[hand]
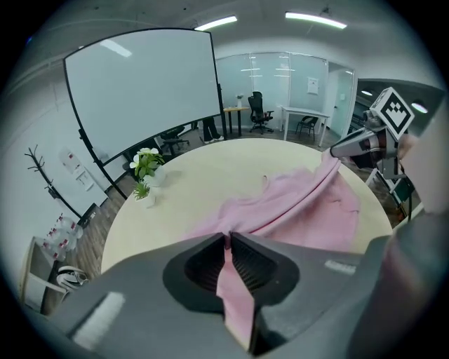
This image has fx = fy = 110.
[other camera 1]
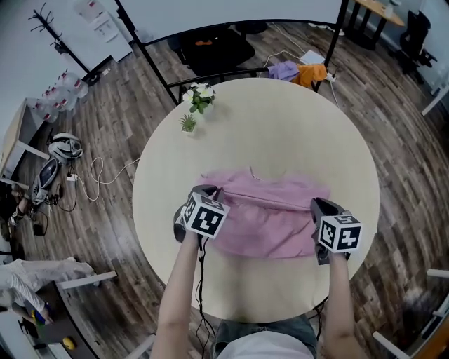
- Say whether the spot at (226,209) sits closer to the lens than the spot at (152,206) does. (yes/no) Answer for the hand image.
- yes
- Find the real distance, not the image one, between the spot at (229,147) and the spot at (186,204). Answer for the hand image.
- approximately 0.391m
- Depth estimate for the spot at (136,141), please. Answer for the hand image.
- approximately 0.637m
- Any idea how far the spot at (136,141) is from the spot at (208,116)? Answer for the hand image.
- approximately 0.682m
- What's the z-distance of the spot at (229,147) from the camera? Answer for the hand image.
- approximately 0.561m
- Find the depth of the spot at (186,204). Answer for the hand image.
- approximately 0.297m
